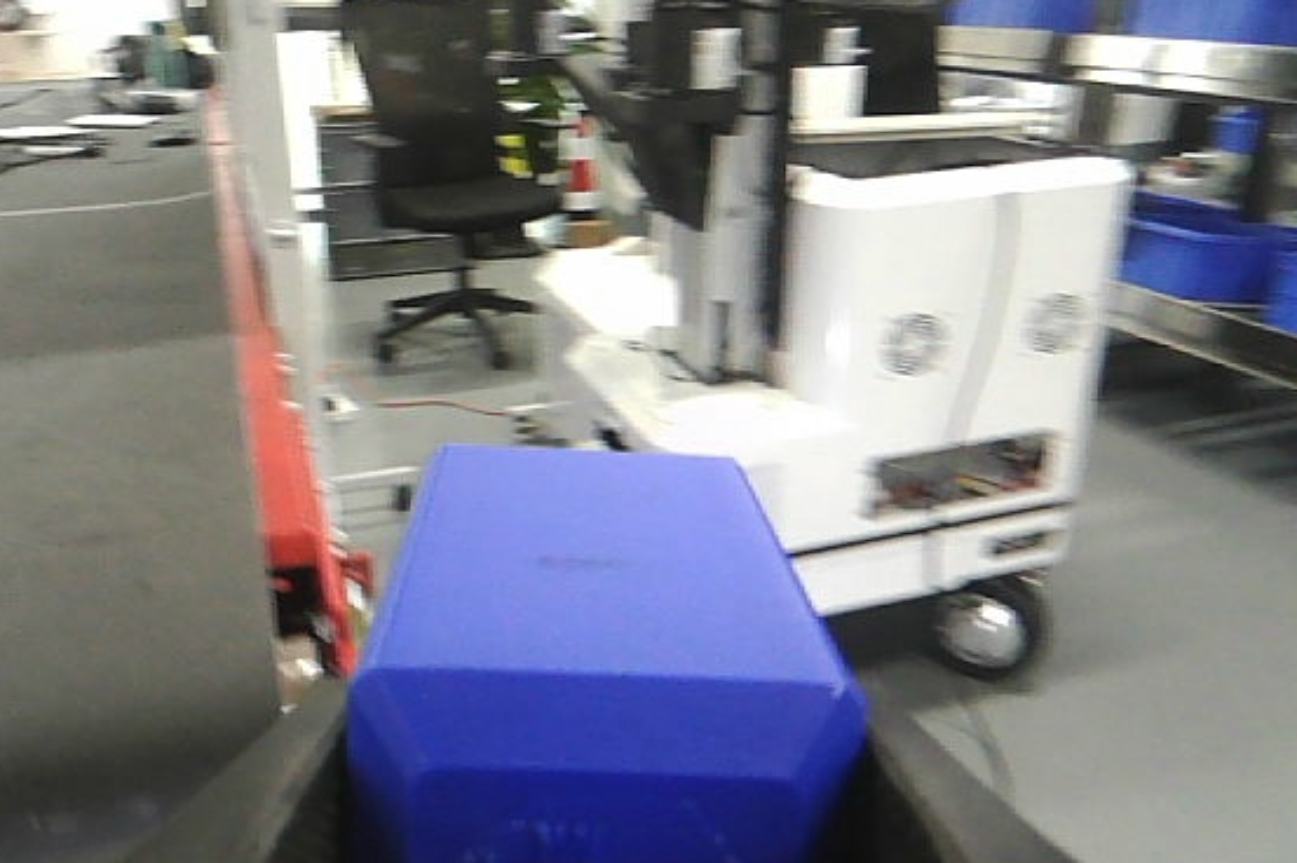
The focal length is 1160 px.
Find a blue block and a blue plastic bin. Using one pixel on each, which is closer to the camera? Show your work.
Blue block: pixel (606, 695), depth ≈ 10.3 cm
Blue plastic bin: pixel (1190, 249), depth ≈ 270.4 cm
Comparison: 10.3 < 270.4
Closer: blue block
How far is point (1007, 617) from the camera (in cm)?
191.7
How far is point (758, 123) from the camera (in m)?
1.59
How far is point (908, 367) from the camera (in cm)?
166.4
